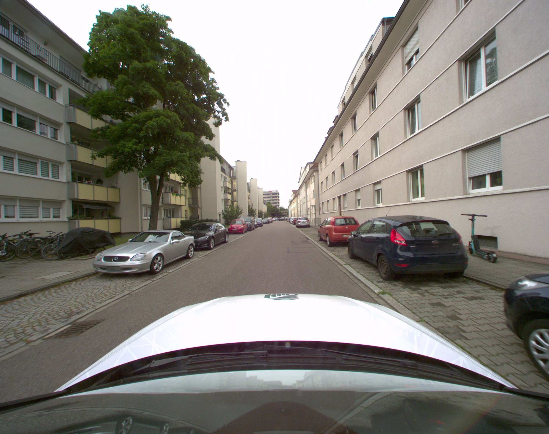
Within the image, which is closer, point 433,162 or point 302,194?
point 433,162

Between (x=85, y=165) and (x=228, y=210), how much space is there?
77.8ft

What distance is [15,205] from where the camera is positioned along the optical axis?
1214cm

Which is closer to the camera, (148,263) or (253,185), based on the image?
(148,263)

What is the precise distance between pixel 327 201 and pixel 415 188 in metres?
17.7

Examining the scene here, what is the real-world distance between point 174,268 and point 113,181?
16837 millimetres

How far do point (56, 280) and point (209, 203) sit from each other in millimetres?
23548

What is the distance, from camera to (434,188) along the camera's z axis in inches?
323

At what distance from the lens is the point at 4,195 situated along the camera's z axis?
11.5 meters

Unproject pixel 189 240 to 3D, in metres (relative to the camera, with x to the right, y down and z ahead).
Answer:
(-3.85, 1.06, 8.86)

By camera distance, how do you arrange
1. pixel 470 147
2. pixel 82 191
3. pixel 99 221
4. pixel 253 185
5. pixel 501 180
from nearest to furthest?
pixel 501 180 < pixel 470 147 < pixel 82 191 < pixel 99 221 < pixel 253 185

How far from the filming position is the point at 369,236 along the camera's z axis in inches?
219

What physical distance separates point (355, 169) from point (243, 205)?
3878 centimetres

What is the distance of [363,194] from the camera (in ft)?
49.9

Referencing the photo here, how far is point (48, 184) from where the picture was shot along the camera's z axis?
1373 cm

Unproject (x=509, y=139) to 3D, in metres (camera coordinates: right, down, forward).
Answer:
(6.16, -1.99, 5.47)

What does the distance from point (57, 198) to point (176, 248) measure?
1349cm

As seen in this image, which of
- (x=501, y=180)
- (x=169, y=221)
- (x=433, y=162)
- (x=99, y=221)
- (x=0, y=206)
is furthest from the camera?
(x=169, y=221)

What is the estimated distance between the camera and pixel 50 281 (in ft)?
17.6

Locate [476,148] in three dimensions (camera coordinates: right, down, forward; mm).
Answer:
(6321, -2120, 6565)

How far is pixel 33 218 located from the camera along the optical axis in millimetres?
14992

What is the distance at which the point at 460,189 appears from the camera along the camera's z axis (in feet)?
22.9

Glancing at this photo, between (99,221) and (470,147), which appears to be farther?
(99,221)
